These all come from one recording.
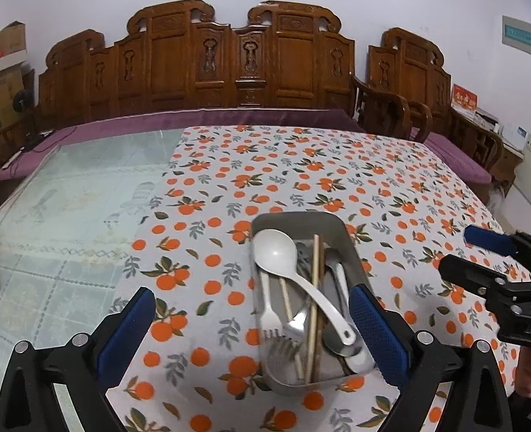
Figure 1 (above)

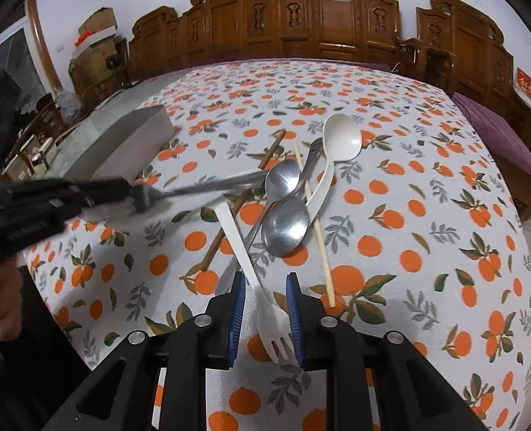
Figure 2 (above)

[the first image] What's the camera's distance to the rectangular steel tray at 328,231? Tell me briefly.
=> It's about 32.7cm away.
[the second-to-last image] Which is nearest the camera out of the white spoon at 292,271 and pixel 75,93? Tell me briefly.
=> The closer one is the white spoon at 292,271.
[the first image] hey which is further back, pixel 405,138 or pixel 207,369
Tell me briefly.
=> pixel 405,138
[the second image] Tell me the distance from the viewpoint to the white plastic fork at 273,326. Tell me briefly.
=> 13.5cm or so.
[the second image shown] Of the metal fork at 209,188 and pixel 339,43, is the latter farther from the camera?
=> Yes
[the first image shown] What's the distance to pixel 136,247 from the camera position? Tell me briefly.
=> It's 31.5cm away.
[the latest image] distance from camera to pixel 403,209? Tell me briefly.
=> 18.0cm.
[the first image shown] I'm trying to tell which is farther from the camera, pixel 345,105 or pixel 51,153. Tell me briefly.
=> Pixel 345,105 is more distant.
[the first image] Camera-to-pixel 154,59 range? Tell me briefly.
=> It's 104.2cm away.
